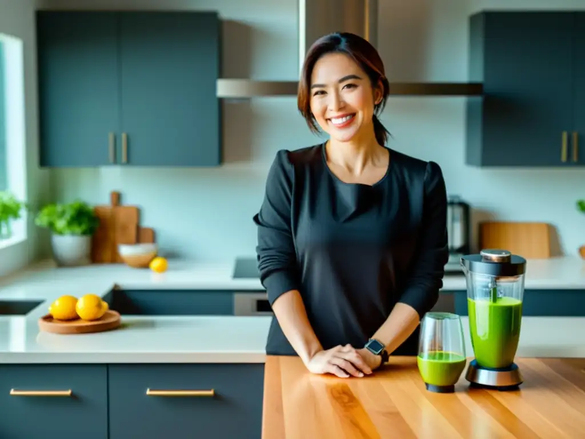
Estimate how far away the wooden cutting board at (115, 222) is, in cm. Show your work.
Opposite edges: (117, 190), (113, 263)
Real span ≈ 39.1 cm
Span in pixels = sqrt((117 - 113)^2 + (263 - 190)^2) = 73 px
Focal length ≈ 810 px
Distance from the camera = focal length * real span / span in pixels = 810 * 39.1 / 73 = 433.8 cm
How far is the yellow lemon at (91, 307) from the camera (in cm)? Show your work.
Opposite edges: (75, 307), (108, 307)
Real span ≈ 10.3 cm
Span in pixels = 108 - 75 = 33 px
Distance from the camera = focal length * real span / span in pixels = 810 * 10.3 / 33 = 252.8 cm
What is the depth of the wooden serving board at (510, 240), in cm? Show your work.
Opposite edges: (478, 238), (550, 240)
Real span ≈ 39.2 cm
Span in pixels = sqrt((550 - 478)^2 + (240 - 238)^2) = 72 px
Distance from the camera = focal length * real span / span in pixels = 810 * 39.2 / 72 = 441.0 cm
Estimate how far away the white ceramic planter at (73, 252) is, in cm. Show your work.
Opposite edges: (52, 249), (91, 249)
Real span ≈ 20.2 cm
Span in pixels = 91 - 52 = 39 px
Distance from the camera = focal length * real span / span in pixels = 810 * 20.2 / 39 = 419.5 cm
